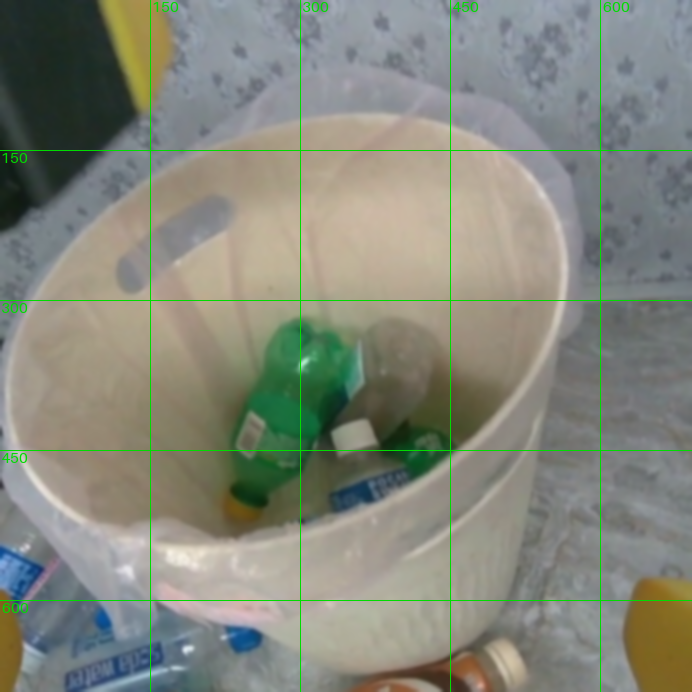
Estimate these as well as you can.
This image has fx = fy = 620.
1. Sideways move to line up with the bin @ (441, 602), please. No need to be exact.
64 mm to the right
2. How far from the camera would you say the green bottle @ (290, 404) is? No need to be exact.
about 445 mm
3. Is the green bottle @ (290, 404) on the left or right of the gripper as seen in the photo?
left
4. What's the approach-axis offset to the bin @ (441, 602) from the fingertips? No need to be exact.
about 169 mm
